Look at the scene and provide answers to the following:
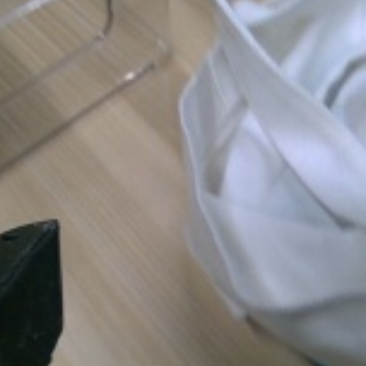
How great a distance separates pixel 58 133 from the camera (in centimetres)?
23.4

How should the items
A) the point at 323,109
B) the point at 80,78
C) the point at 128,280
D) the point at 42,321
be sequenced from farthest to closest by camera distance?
the point at 80,78 → the point at 128,280 → the point at 323,109 → the point at 42,321

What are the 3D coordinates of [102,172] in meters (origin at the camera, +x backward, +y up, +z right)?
(-0.223, 0.004, -0.034)

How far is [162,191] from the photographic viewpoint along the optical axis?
218mm

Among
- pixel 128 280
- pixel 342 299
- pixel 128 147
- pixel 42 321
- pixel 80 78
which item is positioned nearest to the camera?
pixel 42 321

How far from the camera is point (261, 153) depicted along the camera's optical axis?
0.195 metres

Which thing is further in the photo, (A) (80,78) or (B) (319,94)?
(A) (80,78)

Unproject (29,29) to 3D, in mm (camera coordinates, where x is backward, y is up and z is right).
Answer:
(-266, 76, -76)

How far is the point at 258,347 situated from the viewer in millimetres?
184

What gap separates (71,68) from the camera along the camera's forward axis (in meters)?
0.253

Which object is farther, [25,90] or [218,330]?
[25,90]

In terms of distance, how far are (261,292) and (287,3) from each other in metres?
0.111

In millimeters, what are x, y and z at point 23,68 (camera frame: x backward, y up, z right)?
(-254, 54, -76)

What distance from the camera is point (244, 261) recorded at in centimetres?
16.8

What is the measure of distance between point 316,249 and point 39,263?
89 millimetres

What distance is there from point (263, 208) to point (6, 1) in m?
0.108

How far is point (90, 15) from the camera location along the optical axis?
0.272 meters

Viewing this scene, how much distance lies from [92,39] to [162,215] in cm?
10.3

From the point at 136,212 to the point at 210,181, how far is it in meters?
0.036

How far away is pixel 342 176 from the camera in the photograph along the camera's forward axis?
0.556ft

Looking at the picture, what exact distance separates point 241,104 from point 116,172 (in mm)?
59

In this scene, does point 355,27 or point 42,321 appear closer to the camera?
point 42,321

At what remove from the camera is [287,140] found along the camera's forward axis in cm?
18.5
